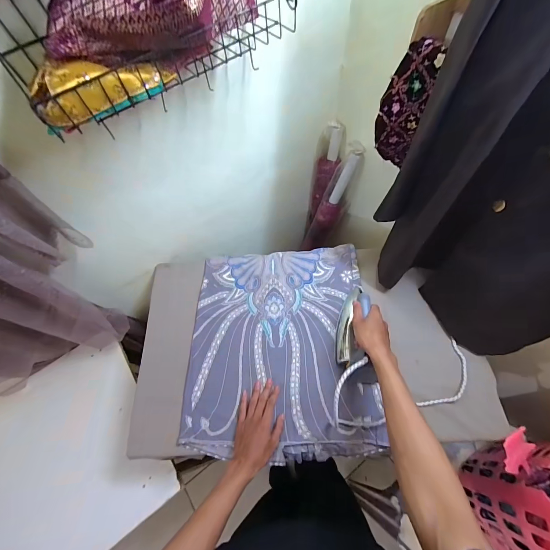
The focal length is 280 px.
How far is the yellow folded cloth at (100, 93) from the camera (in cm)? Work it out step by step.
Edge pixels: (32, 81), (176, 81)
Physical size ≈ 19.3 cm
Size in the image = 176 − 32 = 144 px
Distance from the camera = focal length × physical size / size in the image = 280 × 19.3 / 144 = 37.5 cm
